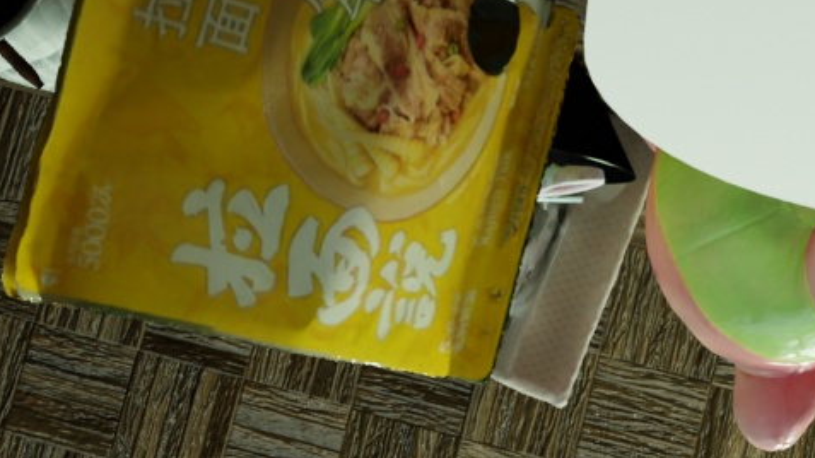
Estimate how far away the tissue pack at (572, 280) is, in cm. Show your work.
Endpoints: (625, 123), (520, 393)
True size ≈ 17.9 cm
Apparent size = √((625 - 520)² + (393 - 123)²) = 290 px
Focal length ≈ 1570 px
Distance = focal length × true size / apparent size = 1570 × 17.9 / 290 = 96.9 cm
